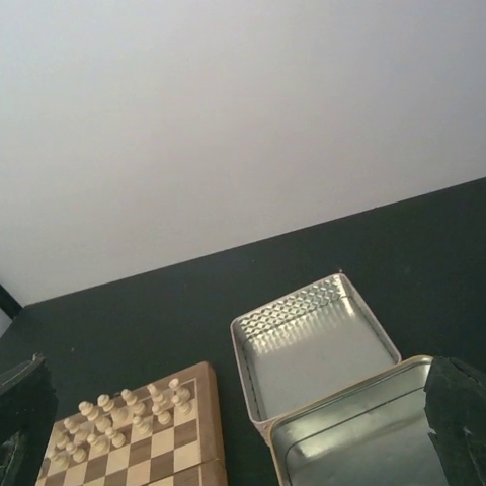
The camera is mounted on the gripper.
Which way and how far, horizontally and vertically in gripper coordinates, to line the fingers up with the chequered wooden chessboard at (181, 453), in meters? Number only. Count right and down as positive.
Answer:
-0.059, 0.338
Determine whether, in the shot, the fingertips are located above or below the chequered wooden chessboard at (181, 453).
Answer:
above
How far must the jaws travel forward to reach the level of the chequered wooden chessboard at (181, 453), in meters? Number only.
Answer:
0.227
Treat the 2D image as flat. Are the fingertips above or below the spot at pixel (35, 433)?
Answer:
above
